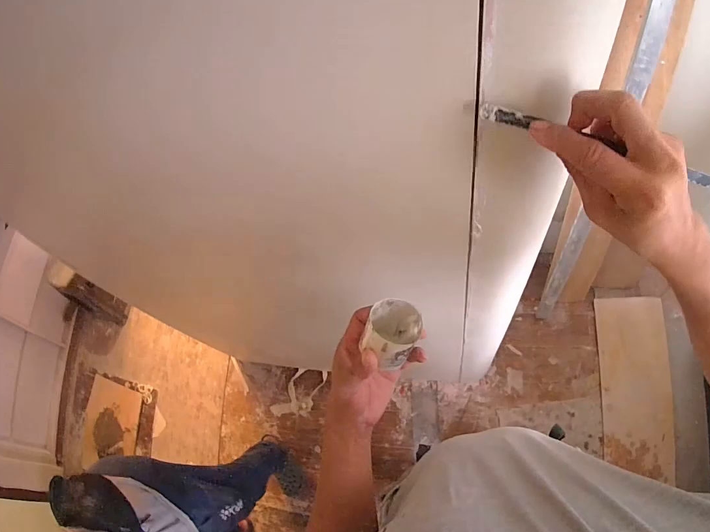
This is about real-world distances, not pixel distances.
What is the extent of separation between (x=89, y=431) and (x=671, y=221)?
2.520 metres

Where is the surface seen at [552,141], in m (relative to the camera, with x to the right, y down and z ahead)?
(0.134, -0.088, 0.245)

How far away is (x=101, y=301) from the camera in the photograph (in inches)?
76.71

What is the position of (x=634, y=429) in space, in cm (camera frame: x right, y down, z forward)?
(110.0, 68.9, 124.8)

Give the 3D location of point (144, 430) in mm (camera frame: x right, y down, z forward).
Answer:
(-1153, 832, 1782)

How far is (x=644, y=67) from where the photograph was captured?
0.621 meters

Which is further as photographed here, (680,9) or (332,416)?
(680,9)

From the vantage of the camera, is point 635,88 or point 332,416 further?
point 635,88

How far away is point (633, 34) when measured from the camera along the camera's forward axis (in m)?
0.633

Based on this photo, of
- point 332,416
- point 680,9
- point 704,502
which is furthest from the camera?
point 680,9

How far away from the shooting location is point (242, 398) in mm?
1773

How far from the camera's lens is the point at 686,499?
199mm

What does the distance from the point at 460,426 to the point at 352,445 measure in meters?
1.196

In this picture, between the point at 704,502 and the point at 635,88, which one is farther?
the point at 635,88

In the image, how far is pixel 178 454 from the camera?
1.685m

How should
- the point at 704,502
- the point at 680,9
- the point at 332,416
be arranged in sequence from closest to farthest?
the point at 704,502
the point at 332,416
the point at 680,9

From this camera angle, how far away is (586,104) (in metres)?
0.227

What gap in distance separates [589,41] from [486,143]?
123mm

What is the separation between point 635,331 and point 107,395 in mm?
2716

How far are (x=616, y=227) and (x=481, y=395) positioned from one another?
4.717 ft

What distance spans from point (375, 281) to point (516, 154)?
1232 millimetres

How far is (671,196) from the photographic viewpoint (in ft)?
0.641

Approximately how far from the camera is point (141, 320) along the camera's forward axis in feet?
6.577
